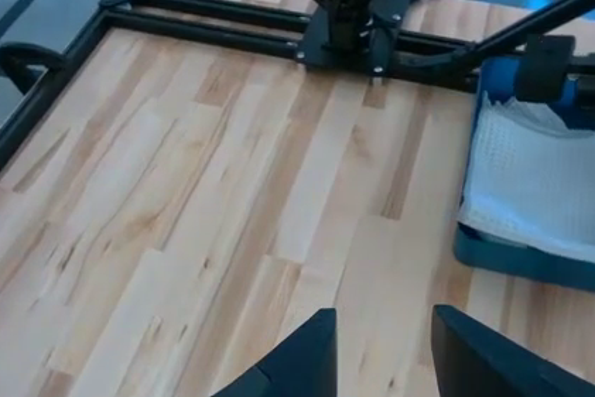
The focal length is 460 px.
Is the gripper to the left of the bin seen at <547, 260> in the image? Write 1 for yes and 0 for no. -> 1
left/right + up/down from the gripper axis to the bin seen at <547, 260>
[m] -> 0.189 metres to the right and 0.106 metres down
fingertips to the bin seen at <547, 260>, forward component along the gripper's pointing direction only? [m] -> about 0.312 metres
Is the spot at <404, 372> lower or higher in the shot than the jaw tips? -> lower
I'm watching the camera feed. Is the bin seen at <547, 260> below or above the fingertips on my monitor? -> above
